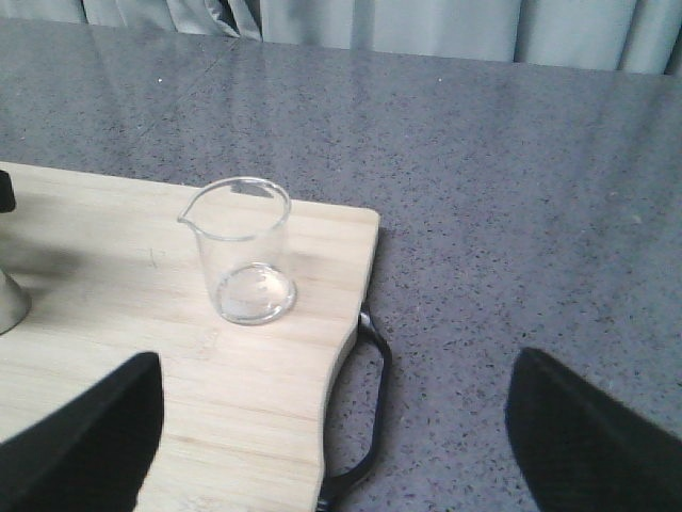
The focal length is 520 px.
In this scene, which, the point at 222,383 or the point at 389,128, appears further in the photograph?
the point at 389,128

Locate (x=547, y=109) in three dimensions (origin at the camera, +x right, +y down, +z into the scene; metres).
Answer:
(0.195, -0.130, 0.506)

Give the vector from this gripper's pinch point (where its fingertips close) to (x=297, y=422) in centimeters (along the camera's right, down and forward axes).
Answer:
(-2.1, 4.6, 11.1)

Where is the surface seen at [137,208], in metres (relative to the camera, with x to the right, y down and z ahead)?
(-0.137, -0.024, 0.346)

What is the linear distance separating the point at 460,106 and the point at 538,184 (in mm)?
140

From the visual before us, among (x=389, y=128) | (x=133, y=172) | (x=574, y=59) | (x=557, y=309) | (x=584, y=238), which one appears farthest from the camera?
(x=574, y=59)

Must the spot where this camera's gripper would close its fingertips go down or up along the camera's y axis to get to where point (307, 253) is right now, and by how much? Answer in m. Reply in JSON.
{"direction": "up", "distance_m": 0.027}

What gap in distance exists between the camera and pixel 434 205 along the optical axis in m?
0.383

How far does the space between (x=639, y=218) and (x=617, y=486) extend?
13.63 inches

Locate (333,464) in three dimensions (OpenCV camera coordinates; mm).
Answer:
(-5, 97, 232)

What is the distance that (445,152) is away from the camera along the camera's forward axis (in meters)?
0.441

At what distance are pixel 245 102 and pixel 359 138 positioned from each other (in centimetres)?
12.6

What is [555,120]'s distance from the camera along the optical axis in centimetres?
48.9

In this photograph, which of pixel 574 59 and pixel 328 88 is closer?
pixel 328 88

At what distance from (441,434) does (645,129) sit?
37.8cm

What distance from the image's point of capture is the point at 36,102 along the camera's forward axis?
49.6 cm

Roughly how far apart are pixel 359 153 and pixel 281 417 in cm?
26.2

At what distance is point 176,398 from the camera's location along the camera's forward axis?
0.237 metres

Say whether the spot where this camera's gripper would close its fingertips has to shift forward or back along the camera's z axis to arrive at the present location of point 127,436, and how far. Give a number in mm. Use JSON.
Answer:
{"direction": "back", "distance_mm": 21}

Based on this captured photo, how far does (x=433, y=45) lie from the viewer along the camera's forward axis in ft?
1.974

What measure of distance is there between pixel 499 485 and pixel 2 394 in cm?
22.4

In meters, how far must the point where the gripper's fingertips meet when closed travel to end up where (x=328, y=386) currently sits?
0.132

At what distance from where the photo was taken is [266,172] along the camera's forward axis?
0.414 metres

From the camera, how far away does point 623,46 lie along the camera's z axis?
0.569 metres

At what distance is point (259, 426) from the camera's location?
22.7cm

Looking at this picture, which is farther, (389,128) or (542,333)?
(389,128)

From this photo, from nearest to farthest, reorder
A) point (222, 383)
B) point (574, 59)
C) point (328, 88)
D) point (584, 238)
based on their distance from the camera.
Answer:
point (222, 383), point (584, 238), point (328, 88), point (574, 59)
